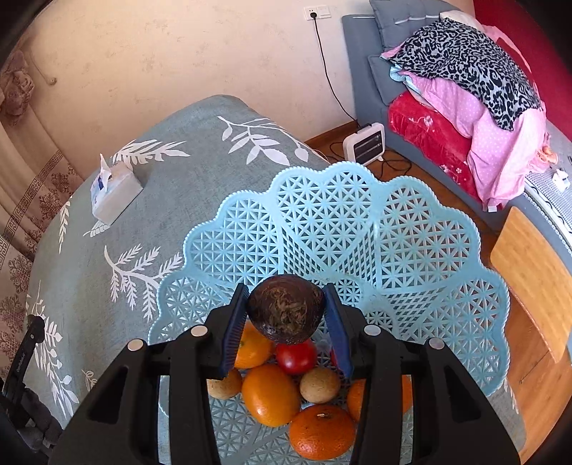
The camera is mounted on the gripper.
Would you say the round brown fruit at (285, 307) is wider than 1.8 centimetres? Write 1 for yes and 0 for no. 1
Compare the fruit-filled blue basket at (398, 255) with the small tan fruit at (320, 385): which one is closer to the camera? the small tan fruit
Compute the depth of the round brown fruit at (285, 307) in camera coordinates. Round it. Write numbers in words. ten centimetres
